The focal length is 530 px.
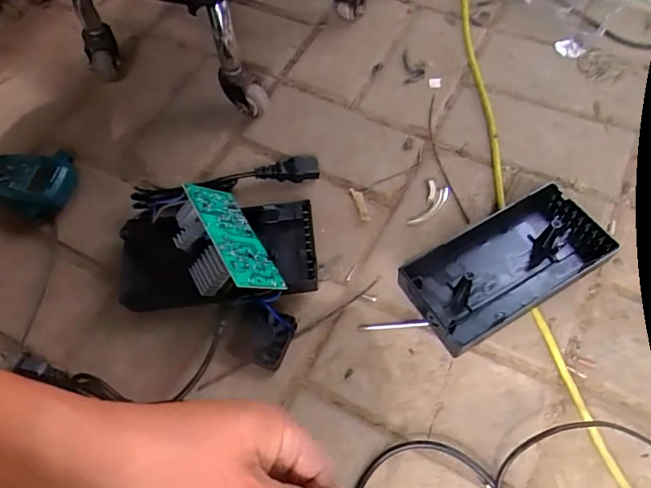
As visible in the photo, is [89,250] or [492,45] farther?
[492,45]

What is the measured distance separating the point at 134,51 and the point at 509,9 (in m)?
0.470

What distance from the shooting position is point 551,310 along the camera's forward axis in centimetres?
46.5

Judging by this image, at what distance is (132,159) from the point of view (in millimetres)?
585

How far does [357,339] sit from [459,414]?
0.106 m

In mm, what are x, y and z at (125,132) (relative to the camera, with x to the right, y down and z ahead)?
(-229, -128, 604)

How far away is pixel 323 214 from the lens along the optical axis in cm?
54.2

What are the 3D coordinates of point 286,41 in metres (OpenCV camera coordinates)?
(-0.048, -0.249, 0.650)

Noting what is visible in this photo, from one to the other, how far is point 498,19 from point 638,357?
16.68 inches

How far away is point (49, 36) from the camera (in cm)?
70.1

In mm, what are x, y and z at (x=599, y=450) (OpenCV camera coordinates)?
(216, 162, 416)

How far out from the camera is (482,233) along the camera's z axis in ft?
1.578

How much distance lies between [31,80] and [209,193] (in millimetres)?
350

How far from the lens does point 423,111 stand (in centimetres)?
59.7

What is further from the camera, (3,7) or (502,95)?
(3,7)

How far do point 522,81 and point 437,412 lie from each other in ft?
1.255

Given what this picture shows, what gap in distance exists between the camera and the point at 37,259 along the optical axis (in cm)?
53.4

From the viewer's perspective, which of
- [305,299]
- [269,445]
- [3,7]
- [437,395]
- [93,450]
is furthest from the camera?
[3,7]

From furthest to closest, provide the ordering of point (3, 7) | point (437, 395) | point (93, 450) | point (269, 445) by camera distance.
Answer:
point (3, 7), point (437, 395), point (269, 445), point (93, 450)

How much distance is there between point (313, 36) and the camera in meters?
0.654

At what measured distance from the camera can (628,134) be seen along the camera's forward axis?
0.555 meters

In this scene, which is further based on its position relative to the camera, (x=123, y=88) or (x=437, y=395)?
(x=123, y=88)

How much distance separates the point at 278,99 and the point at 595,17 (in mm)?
379
